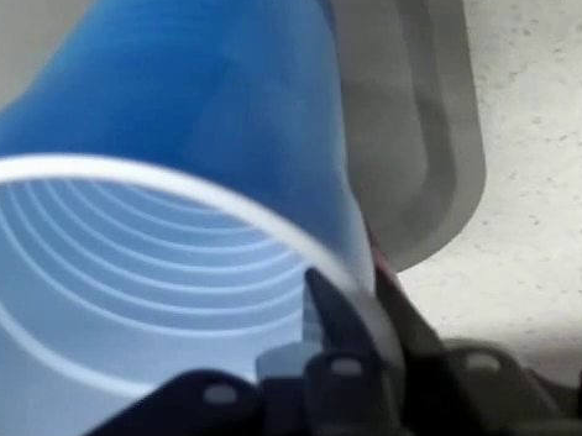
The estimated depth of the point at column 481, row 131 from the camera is 35.6 centimetres.
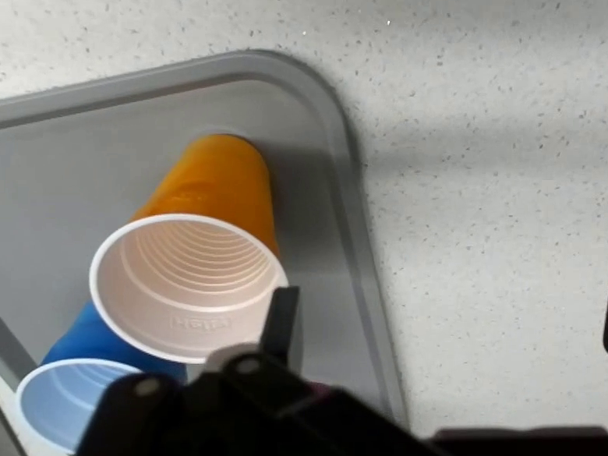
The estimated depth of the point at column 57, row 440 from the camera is 34.5 centimetres.
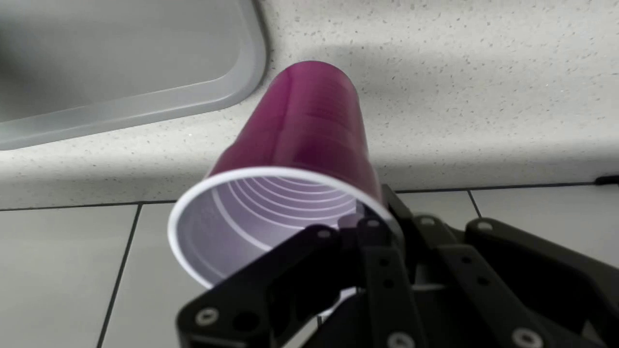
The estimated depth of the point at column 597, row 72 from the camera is 32.2 centimetres.
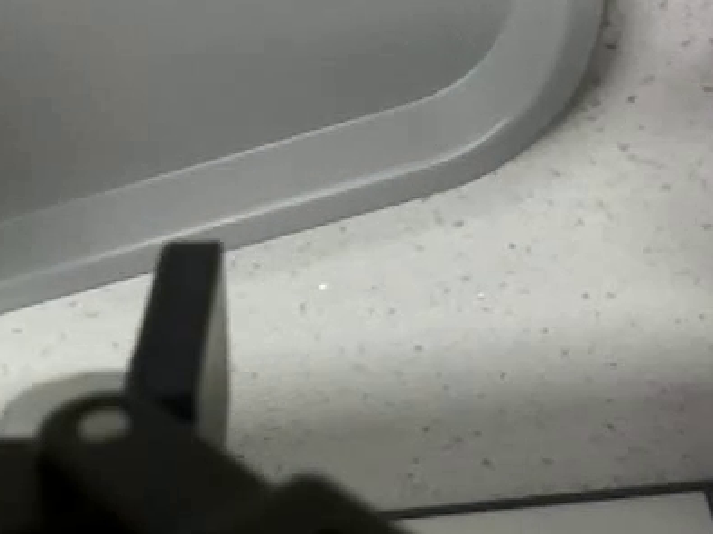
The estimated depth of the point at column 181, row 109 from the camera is 34.9 centimetres.
